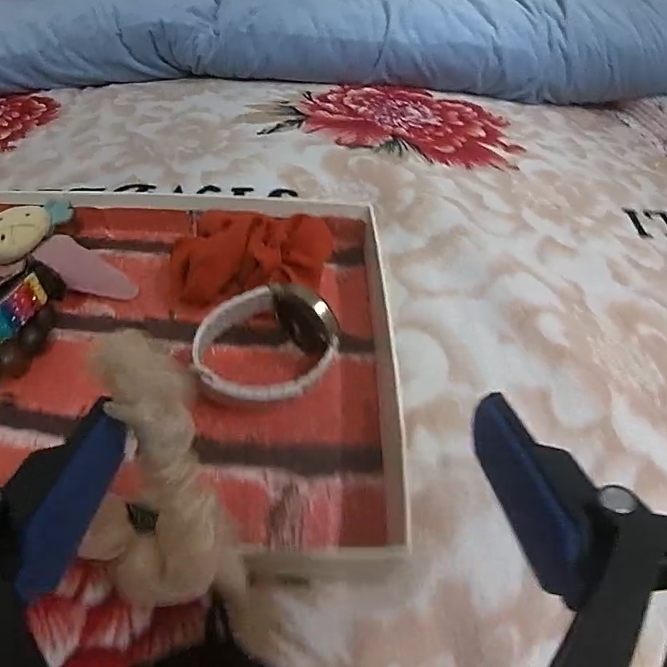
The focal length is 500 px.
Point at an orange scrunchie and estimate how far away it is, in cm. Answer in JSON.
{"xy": [235, 253], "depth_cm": 27.8}
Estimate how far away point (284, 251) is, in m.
0.291
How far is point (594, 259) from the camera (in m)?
0.333
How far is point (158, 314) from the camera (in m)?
0.286
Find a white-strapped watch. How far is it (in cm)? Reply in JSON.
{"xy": [305, 315], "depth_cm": 24.4}
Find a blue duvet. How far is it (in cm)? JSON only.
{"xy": [515, 36], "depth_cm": 61.1}
